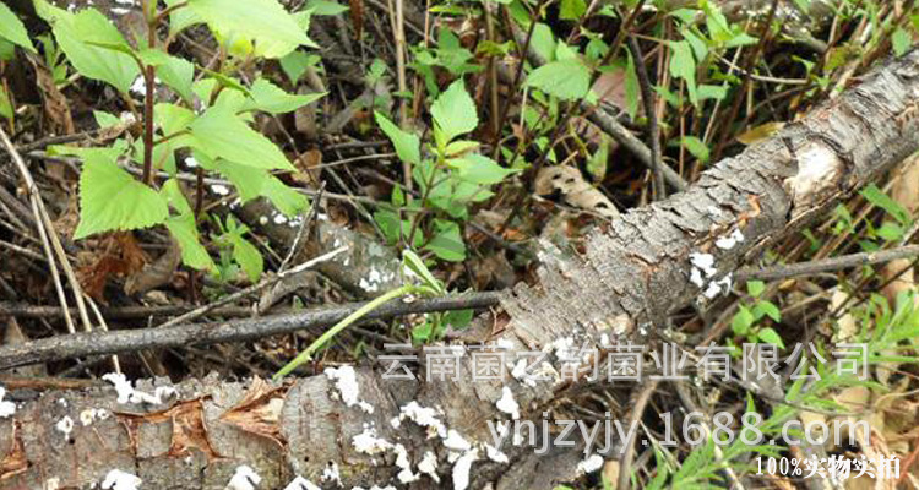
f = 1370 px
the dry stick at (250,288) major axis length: 0.176 m.
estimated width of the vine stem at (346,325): 0.007 m.
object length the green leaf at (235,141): 0.084 m.
